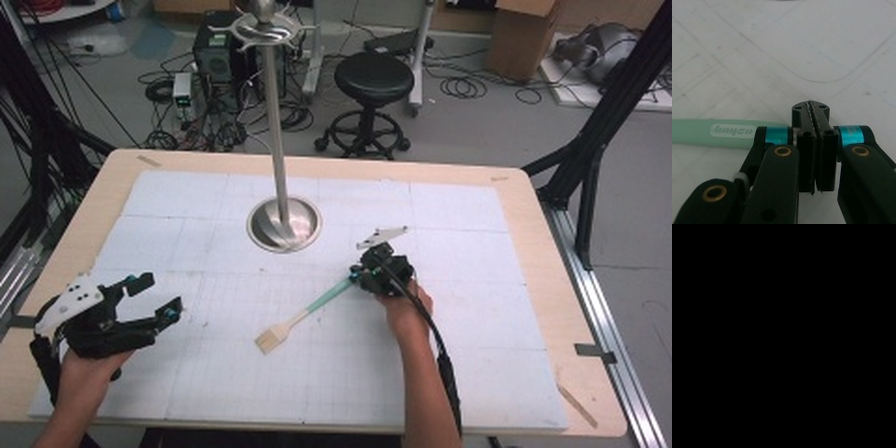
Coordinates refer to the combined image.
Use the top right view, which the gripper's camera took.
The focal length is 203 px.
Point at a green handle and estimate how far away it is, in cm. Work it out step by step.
Position in the image: (678, 131)
Edge pixels: (688, 144), (689, 119)
Apparent size = √((689 − 688)² + (144 − 119)²) = 25 px
Actual size ≈ 1.3 cm
Distance from the camera = focal length × actual size ÷ apparent size = 203 × 1.3 ÷ 25 = 10.6 cm
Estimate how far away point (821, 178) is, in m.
0.076
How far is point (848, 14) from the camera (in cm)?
14.6
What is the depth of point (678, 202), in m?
0.097
